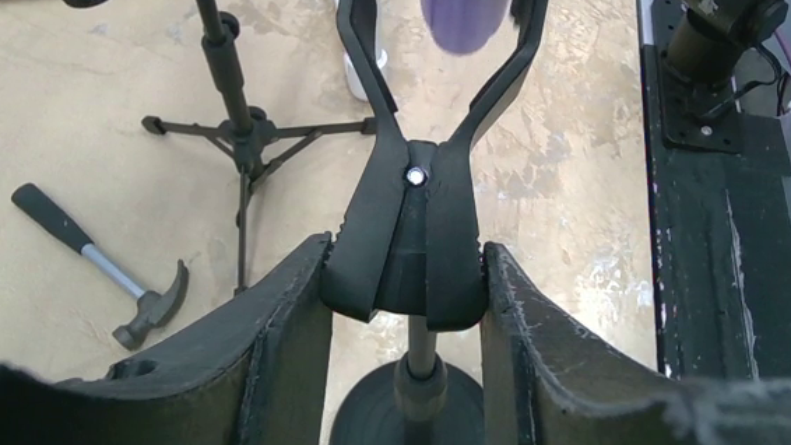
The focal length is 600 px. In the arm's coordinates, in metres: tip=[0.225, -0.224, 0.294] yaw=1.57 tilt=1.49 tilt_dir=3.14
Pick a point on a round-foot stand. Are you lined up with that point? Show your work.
Round-foot stand: pixel (376, 435)
Where the gripper would land if it went straight down: (408, 253)
Error right in the image: about -0.023 m
Error up in the image: about 0.017 m (measured parallel to the ground, though from here the point appears below the landing spot)
Image right, in the arm's axes = (cos(yaw), sin(yaw)) = (cos(1.57), sin(1.57)) = (0.001, 1.000)
Image up, in the arm's axes = (-sin(yaw), cos(yaw)) = (-1.000, 0.001)
Move = error right * image right + error up * image up = -0.023 * (0.001, 1.000) + 0.017 * (-1.000, 0.001) = (-0.017, -0.023) m
New position = tip + move = (0.225, -0.224) + (-0.017, -0.023) = (0.208, -0.247) m
Length of the move = sqrt((-0.017)^2 + (-0.023)^2) = 0.029 m
Lined up (within 0.02 m)? 0.029 >= 0.02, so no
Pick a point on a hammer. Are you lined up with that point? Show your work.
Hammer: pixel (158, 307)
Where the gripper would land if it went straight down: (408, 253)
Error right in the image: about -0.175 m
Error up in the image: about 0.094 m (measured parallel to the ground, though from here the point appears below the landing spot)
Image right, in the arm's axes = (cos(yaw), sin(yaw)) = (cos(1.57), sin(1.57)) = (0.001, 1.000)
Image up, in the arm's axes = (-sin(yaw), cos(yaw)) = (-1.000, 0.001)
Move = error right * image right + error up * image up = -0.175 * (0.001, 1.000) + 0.094 * (-1.000, 0.001) = (-0.094, -0.175) m
New position = tip + move = (0.225, -0.224) + (-0.094, -0.175) = (0.131, -0.399) m
Length of the move = sqrt((-0.094)^2 + (-0.175)^2) = 0.199 m
Lined up (within 0.02 m)? 0.199 >= 0.02, so no
